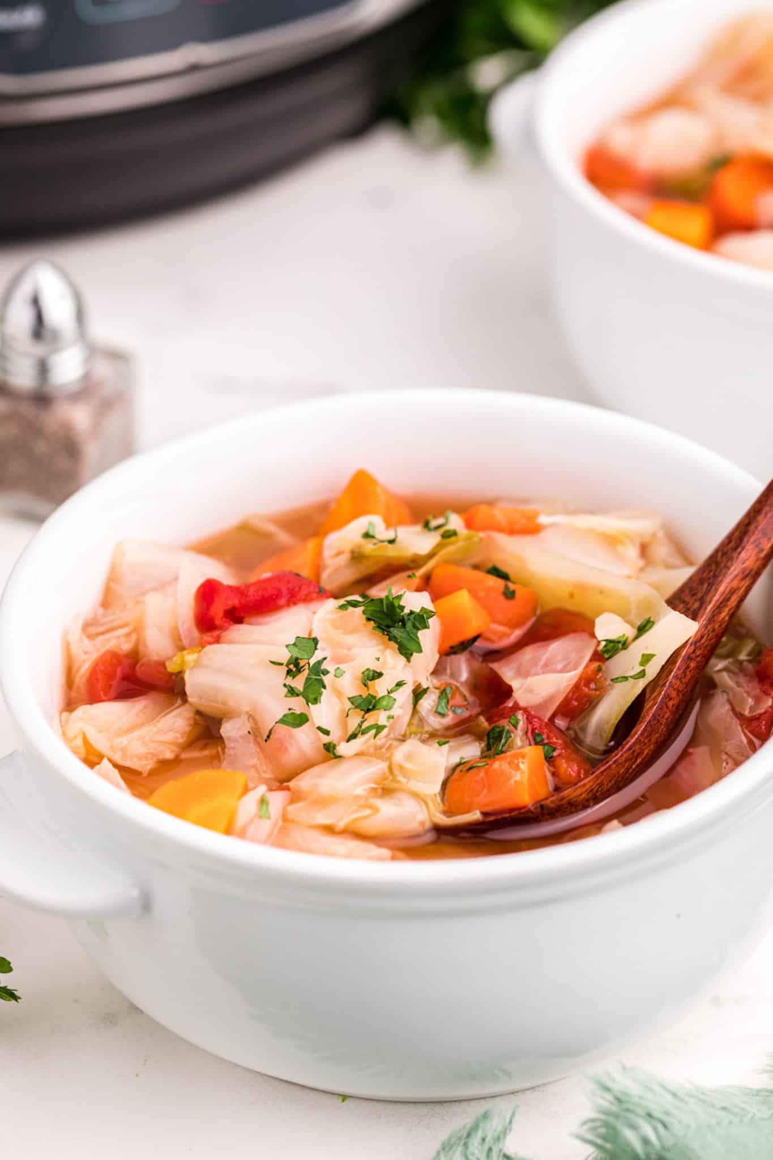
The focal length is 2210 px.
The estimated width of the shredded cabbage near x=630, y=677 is 0.012 m.
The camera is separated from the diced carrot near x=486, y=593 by 0.381 m.
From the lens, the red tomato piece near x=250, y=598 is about 0.374 m away.
